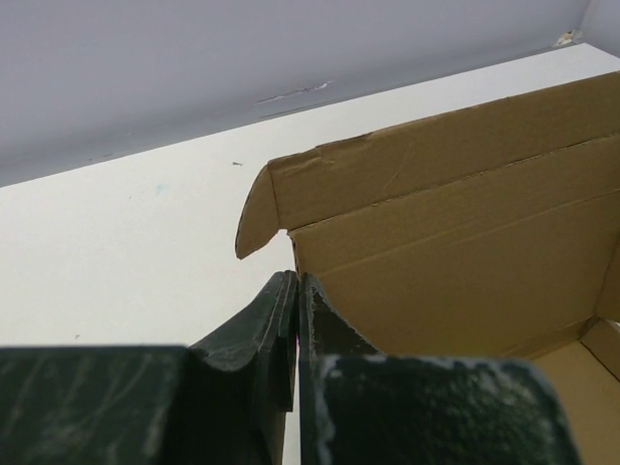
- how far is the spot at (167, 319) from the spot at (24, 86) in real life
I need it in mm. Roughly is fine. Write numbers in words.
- three hundred ten millimetres
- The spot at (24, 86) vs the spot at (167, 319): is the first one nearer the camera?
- nope
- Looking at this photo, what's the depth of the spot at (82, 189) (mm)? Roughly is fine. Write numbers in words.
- four hundred fifteen millimetres
